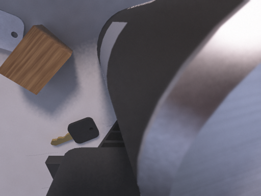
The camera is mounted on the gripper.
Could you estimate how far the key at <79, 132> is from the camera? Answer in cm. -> 15.5 cm.
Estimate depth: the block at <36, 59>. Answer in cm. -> 9.9 cm.
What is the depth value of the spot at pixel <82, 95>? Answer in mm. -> 141 mm.
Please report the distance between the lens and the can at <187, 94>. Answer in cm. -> 1.9 cm.
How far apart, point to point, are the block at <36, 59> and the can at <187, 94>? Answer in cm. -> 11.0 cm.
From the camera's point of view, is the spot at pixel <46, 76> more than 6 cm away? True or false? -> True.
